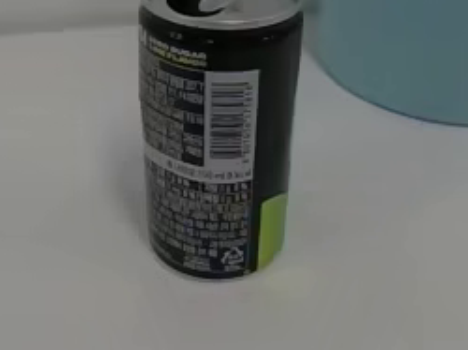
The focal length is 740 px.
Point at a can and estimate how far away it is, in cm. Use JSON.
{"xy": [218, 68], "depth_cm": 22.1}
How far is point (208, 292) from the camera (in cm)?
26.5
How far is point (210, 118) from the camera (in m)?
0.23
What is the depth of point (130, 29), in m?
0.45
